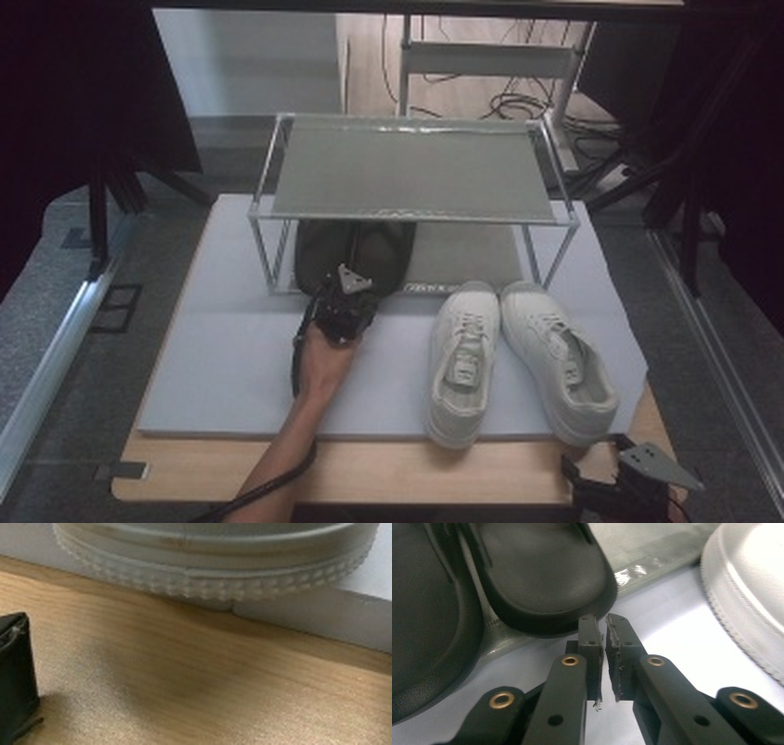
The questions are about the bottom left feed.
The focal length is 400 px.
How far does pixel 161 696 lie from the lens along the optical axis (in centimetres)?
10.0

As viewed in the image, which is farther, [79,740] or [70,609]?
[70,609]

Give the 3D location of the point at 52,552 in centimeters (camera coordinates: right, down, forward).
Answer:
(-4.4, -2.5, 11.9)

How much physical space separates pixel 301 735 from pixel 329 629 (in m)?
0.030

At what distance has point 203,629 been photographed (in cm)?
11.2

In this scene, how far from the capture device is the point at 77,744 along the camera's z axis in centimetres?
9.3

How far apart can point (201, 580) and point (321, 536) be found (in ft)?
0.075

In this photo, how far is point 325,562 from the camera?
7.6cm

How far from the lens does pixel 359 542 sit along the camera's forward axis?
78 millimetres

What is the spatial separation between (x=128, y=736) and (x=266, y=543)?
5.5 centimetres

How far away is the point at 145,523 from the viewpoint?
0.218 feet

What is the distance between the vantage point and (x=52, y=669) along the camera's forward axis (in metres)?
0.104

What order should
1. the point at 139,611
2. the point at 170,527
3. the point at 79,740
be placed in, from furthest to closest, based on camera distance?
the point at 139,611
the point at 79,740
the point at 170,527

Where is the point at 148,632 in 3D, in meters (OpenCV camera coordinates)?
(-0.013, 0.000, 0.111)

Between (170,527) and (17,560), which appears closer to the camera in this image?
(170,527)

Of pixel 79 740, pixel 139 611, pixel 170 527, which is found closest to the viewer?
pixel 170 527

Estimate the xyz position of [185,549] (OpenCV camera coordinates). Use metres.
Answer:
(-0.002, -0.015, 0.069)

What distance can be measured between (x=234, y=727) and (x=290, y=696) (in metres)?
0.017

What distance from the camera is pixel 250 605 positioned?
0.358ft

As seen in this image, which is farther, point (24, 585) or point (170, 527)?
point (24, 585)

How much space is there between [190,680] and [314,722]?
32 mm

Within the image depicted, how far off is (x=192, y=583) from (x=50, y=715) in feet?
0.164

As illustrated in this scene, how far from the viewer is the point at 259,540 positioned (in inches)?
2.63
